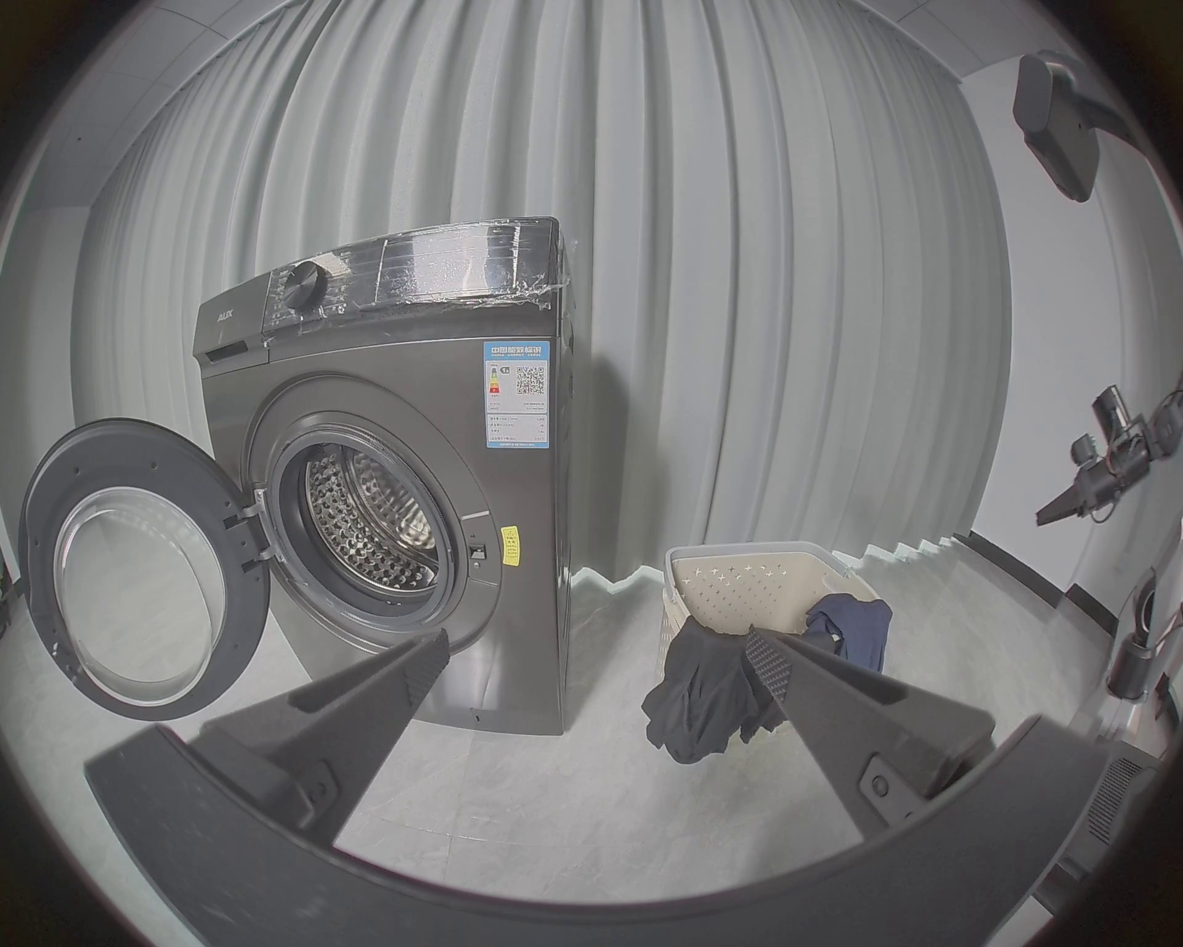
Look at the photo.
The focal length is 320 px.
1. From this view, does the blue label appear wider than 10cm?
No
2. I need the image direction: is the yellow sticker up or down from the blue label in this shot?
Down
